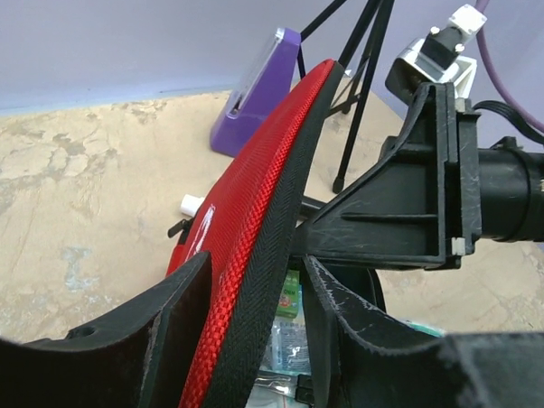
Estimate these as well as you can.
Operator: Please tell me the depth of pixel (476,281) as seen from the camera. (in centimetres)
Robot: 57.6 centimetres
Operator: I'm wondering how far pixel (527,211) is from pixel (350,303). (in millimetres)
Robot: 159 millimetres
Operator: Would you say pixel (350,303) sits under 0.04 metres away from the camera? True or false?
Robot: false
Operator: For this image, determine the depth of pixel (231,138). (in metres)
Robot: 0.548 metres
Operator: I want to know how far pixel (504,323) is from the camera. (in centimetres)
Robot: 53.7 centimetres
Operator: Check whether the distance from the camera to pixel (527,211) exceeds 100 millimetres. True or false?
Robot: true
